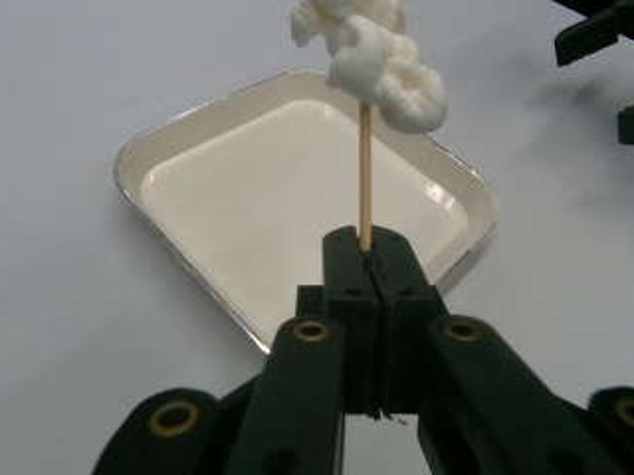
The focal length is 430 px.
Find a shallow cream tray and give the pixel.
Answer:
[145,194]

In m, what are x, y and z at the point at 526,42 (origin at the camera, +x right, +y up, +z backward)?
(0.185, 0.173, -0.379)

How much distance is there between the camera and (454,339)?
6.9 cm

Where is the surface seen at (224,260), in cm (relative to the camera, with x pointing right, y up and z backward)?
(-4.2, -1.0, -19.6)

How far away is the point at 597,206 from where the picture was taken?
26.1cm

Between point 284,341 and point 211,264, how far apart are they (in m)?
0.13

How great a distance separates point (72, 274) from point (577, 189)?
285 millimetres

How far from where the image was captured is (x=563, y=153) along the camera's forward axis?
0.29 metres

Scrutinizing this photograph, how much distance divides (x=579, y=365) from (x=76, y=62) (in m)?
0.32

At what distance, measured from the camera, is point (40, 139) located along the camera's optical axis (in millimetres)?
223

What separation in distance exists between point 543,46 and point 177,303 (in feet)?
1.26

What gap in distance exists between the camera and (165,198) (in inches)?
8.27

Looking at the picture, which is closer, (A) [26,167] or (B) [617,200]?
(A) [26,167]

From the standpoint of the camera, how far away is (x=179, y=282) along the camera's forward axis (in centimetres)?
18.8

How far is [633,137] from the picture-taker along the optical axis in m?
0.23

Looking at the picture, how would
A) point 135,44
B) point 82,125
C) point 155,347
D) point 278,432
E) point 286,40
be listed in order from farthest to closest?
point 286,40 > point 135,44 > point 82,125 > point 155,347 > point 278,432

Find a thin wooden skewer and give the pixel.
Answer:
[365, 169]

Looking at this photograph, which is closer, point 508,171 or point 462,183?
point 462,183

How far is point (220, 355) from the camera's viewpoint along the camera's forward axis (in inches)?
6.74
